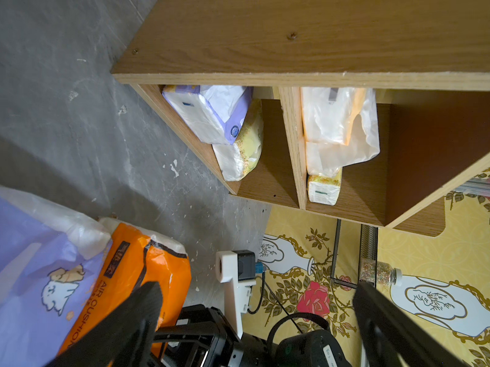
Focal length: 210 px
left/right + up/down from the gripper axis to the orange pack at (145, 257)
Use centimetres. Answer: left: 9.4, down: 5.0
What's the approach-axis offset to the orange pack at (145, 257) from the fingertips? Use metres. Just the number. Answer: 0.067
